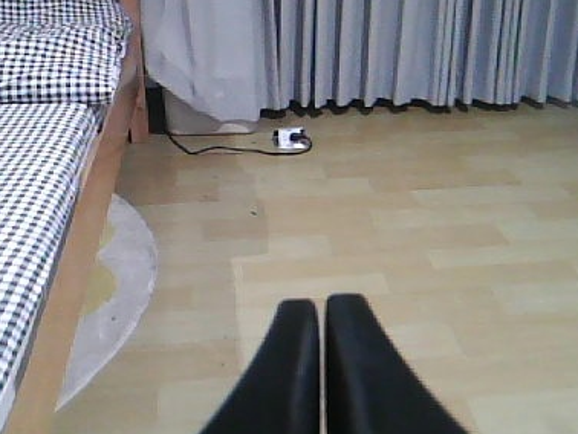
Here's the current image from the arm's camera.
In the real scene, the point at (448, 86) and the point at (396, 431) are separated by three hundred one centimetres, point to point.
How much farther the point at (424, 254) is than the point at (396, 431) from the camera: one hundred eighty-one centimetres.
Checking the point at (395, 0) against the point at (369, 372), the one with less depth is the point at (369, 372).
